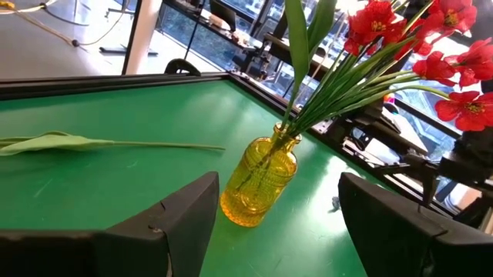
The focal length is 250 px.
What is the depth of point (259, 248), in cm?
31.2
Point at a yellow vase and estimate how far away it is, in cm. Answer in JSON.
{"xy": [258, 185], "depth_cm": 28.9}
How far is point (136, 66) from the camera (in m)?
2.32
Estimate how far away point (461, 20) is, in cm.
17.4
